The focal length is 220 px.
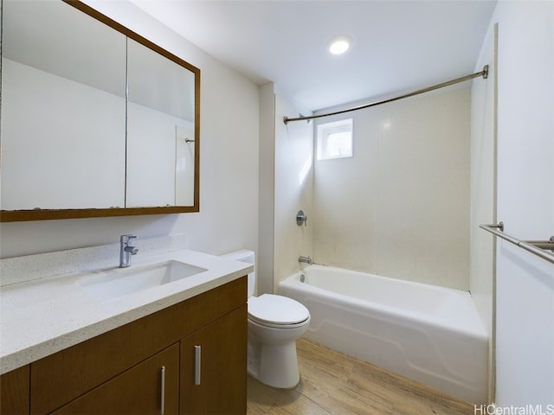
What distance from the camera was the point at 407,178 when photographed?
86.3 inches

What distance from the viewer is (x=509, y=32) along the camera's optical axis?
3.40ft

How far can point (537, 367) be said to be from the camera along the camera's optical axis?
75 cm

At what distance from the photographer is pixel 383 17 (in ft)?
4.26

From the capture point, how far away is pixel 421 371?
150 cm

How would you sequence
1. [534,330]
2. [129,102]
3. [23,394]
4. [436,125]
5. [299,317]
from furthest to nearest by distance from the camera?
1. [436,125]
2. [299,317]
3. [129,102]
4. [534,330]
5. [23,394]

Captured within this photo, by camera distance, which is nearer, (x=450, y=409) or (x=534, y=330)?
(x=534, y=330)

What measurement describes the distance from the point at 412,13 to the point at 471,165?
1.30 meters

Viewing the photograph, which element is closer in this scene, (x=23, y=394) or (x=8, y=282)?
(x=23, y=394)

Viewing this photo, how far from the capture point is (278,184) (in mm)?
2104

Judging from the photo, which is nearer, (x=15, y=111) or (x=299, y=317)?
(x=15, y=111)

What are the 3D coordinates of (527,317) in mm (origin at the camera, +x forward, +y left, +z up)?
(837, -940, -414)

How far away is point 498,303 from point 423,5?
166 centimetres

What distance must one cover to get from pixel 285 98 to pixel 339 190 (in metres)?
1.15

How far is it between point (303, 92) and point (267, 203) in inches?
45.9

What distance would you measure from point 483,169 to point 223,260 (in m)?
1.78

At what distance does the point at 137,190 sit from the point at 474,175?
7.81ft

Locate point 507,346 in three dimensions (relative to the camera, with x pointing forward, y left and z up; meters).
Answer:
(1.04, -1.07, -0.64)

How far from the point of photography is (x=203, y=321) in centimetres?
90

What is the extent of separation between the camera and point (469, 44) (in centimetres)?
152

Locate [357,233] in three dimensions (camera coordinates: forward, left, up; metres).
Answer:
(2.46, -0.89, -0.29)

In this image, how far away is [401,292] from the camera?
85.2 inches

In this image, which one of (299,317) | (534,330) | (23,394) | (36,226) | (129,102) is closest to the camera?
(23,394)
